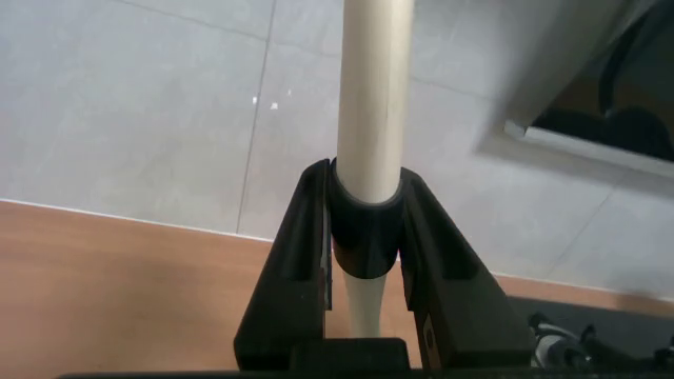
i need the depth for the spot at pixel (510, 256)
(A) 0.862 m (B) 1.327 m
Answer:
(A)
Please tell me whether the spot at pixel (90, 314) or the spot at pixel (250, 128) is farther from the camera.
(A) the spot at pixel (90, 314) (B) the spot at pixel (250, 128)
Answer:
(B)
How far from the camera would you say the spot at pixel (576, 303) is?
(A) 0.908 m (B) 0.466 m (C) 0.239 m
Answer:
(A)
